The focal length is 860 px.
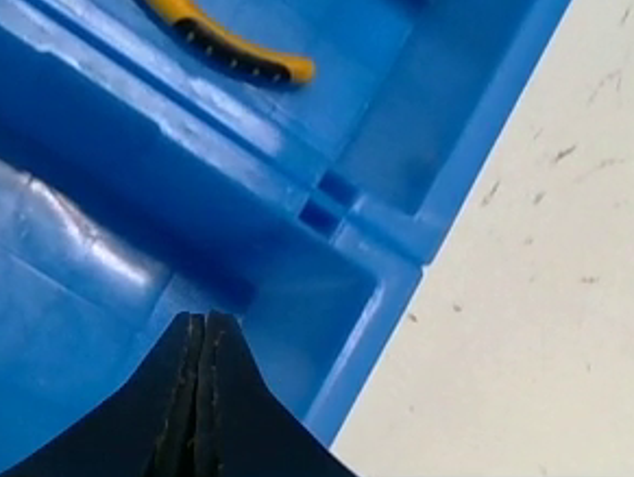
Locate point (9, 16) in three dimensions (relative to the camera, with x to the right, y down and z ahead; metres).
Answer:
(-0.081, -0.059, 0.219)

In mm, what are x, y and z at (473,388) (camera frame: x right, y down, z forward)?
(69, 67, 385)

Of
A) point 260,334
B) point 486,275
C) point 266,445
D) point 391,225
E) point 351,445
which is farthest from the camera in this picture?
point 486,275

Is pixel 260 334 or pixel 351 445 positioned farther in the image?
pixel 351 445

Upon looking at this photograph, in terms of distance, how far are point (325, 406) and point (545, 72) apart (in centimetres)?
23.3

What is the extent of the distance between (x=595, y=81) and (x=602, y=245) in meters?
0.078

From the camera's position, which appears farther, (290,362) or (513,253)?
(513,253)

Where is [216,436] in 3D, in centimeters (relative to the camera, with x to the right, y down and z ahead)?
(-1.1, 2.1, 9.0)

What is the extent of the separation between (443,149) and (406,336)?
0.419ft

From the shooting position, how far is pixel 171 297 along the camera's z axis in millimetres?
337

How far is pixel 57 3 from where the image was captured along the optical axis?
0.736ft

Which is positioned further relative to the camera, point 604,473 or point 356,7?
point 604,473

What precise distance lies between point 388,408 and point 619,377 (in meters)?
0.119

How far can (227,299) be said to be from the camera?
1.129 ft

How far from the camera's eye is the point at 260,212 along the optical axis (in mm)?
250

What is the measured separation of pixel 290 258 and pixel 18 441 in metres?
0.129

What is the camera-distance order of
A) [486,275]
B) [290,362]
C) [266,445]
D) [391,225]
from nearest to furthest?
[266,445]
[391,225]
[290,362]
[486,275]

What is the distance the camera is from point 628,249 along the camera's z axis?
0.418m

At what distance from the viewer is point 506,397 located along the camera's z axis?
391 millimetres

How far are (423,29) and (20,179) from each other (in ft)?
0.588

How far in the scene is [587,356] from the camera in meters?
0.407

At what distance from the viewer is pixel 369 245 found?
251 millimetres

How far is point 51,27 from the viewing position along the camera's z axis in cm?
22.3
